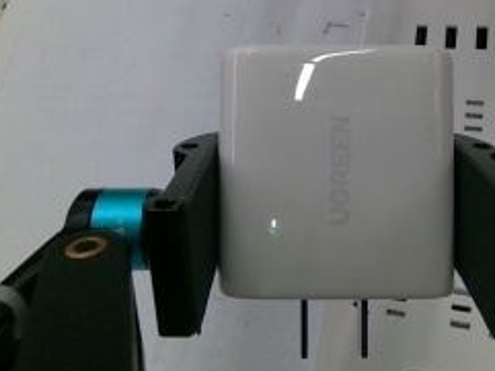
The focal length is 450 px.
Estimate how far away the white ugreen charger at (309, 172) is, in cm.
8.2
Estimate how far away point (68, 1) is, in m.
0.328
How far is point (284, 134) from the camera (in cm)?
7.9
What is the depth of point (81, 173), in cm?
27.8
